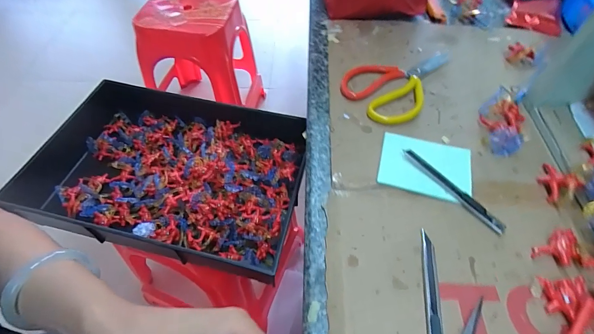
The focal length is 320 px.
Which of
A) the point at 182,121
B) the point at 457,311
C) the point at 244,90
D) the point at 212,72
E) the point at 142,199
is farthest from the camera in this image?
the point at 244,90

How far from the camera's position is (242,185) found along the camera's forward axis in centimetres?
60.3

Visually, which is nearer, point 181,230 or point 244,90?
point 181,230

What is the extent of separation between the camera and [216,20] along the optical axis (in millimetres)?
1055

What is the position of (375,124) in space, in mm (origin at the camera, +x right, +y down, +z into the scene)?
(99, -54, 405)

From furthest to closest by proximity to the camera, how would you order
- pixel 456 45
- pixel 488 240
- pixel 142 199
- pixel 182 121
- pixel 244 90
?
1. pixel 244 90
2. pixel 182 121
3. pixel 142 199
4. pixel 456 45
5. pixel 488 240

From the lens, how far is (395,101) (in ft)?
1.413

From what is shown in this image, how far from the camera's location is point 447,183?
13.47 inches

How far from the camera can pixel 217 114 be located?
26.59 inches

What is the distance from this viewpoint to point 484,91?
446mm

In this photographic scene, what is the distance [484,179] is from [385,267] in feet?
0.528

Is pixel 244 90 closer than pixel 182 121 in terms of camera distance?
No

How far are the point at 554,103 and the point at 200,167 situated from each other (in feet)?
1.827

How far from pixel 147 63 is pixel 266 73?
720mm

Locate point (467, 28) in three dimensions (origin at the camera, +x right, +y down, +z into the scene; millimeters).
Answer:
(297, -241, 553)

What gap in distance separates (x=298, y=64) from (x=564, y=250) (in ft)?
5.050

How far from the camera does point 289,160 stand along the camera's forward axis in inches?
25.80

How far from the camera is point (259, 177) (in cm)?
61.4

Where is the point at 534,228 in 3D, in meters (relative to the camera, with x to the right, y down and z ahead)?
(0.241, 0.063, 0.322)

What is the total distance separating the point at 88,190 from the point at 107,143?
4.53 inches

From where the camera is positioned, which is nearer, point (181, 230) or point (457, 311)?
point (457, 311)

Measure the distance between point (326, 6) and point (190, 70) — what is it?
1.180 meters

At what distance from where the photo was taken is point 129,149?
27.01 inches
